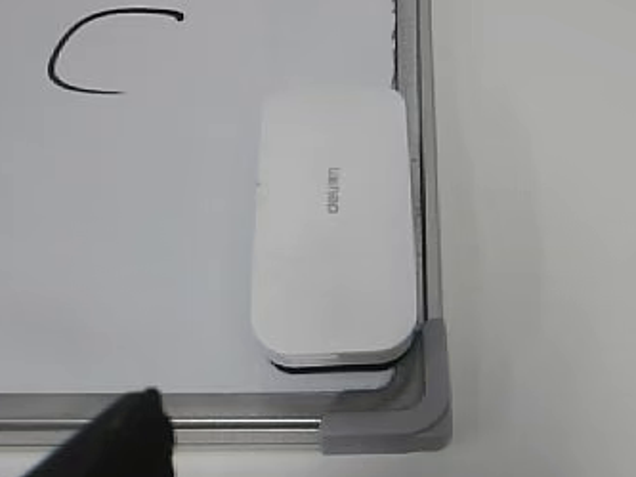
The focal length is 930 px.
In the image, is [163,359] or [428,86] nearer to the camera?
[163,359]

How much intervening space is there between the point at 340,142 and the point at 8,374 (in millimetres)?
149

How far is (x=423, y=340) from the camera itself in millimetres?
341

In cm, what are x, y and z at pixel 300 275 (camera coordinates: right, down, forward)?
(-0.6, 1.3, 33.4)

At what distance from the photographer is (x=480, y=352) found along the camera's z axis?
0.35 metres

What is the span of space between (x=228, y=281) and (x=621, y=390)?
0.511 ft

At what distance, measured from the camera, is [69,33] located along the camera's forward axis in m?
0.46

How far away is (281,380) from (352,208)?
2.69 inches

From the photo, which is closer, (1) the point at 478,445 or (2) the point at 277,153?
(1) the point at 478,445

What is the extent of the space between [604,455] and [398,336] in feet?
0.28

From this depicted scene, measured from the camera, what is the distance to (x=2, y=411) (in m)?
0.34

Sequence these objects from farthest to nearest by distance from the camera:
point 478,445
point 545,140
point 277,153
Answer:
1. point 545,140
2. point 277,153
3. point 478,445

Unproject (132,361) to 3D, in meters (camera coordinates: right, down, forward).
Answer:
(-0.067, 0.045, 0.352)

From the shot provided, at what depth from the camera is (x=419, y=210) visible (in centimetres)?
38.8

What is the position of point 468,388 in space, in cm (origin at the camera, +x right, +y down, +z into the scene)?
(5.5, 5.5, 34.1)

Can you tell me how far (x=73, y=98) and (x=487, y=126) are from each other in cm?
18.5

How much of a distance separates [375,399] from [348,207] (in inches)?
2.87

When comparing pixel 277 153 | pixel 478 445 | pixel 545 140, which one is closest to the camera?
pixel 478 445

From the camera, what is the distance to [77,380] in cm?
34.9

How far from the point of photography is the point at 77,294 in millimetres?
371

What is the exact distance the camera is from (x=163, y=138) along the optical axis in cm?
41.8

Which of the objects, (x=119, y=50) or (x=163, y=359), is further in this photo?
(x=119, y=50)

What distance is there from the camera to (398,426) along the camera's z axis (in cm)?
32.1
